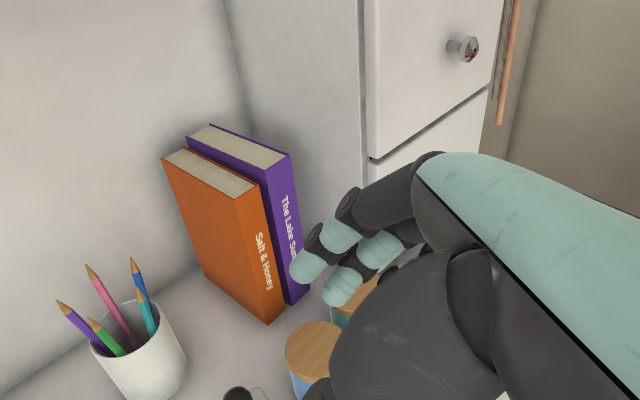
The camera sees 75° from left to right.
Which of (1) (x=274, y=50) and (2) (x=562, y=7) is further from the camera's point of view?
(2) (x=562, y=7)

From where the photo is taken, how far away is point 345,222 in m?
0.17

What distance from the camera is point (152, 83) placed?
0.46 meters

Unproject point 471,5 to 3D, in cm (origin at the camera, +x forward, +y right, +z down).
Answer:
(44.7, 16.2, -20.8)

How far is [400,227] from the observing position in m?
0.17

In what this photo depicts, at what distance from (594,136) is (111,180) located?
132.3 centimetres

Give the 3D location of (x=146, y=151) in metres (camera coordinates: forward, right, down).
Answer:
(0.486, -0.202, -0.056)

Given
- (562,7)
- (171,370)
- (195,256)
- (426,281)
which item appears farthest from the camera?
(562,7)

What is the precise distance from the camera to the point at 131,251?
523 millimetres

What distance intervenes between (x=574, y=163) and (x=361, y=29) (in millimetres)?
1239

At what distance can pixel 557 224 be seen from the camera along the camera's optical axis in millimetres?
67

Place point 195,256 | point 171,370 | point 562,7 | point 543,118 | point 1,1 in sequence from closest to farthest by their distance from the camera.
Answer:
point 1,1, point 171,370, point 195,256, point 562,7, point 543,118

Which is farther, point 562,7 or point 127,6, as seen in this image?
point 562,7

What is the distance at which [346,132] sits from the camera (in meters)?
0.44

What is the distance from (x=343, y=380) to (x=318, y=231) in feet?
0.33

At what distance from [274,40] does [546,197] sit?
420 mm

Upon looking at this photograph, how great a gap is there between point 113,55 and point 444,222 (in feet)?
1.42

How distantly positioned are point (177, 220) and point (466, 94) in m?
0.41

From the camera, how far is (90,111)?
0.43 m

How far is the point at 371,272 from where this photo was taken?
0.622 feet

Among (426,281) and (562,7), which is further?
(562,7)

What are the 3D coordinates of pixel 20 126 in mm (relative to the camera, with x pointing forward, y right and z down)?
(388, -278, -68)

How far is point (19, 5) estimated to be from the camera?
1.160 ft
